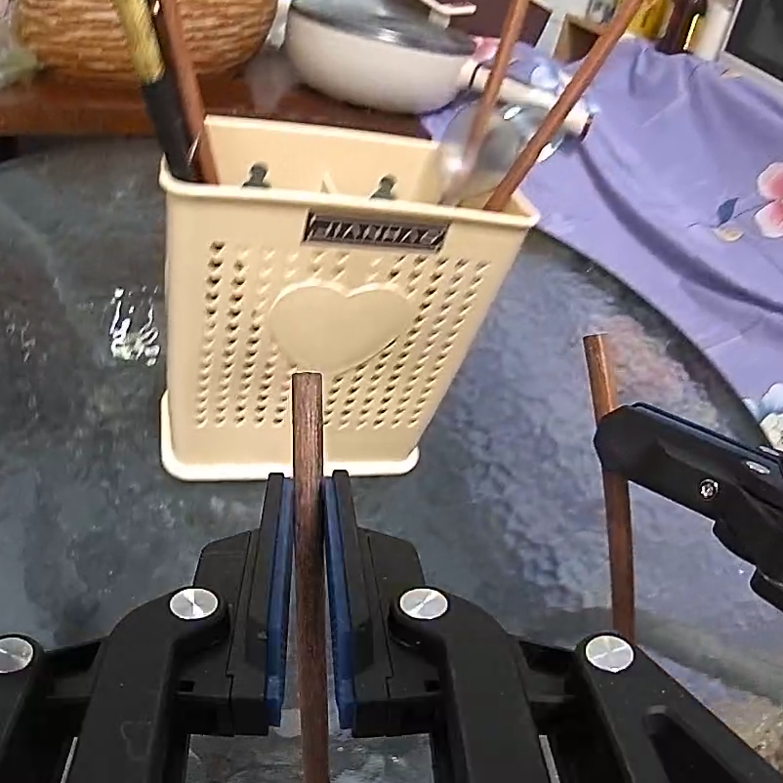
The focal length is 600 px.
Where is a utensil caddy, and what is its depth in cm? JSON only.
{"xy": [314, 273], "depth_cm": 21.5}
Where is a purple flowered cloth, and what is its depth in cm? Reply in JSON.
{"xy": [727, 212], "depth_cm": 72.4}
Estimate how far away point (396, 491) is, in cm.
30.1
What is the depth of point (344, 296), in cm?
22.4
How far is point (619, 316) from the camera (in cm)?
49.3
